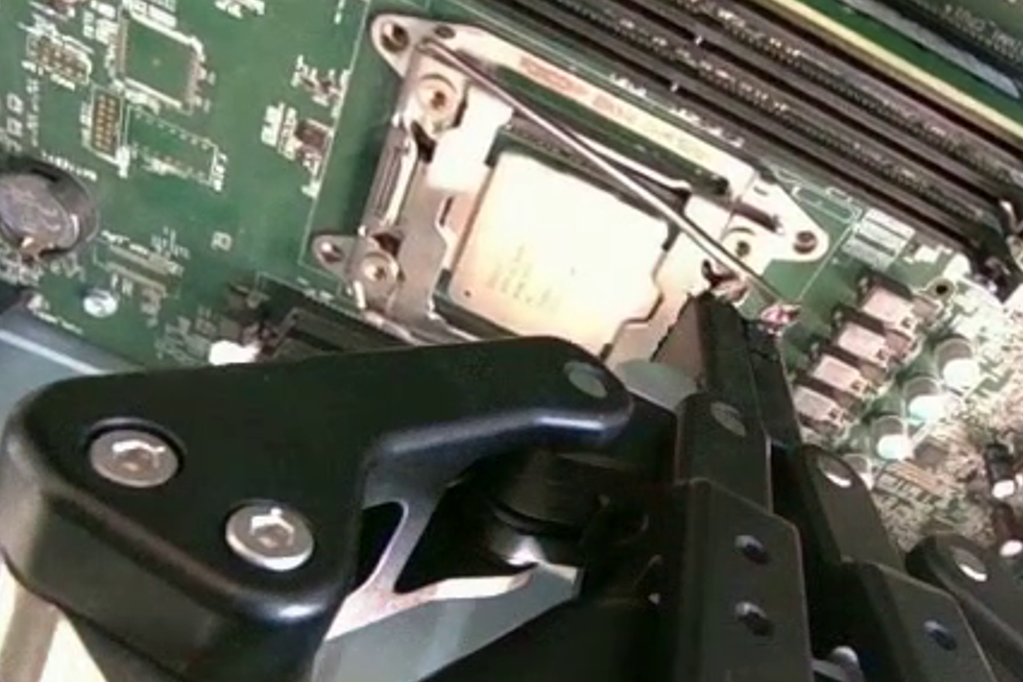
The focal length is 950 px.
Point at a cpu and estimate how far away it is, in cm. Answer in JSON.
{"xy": [558, 253], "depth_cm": 20.6}
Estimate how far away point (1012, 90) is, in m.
0.162
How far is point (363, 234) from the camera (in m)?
0.212
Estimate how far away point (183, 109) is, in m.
0.205
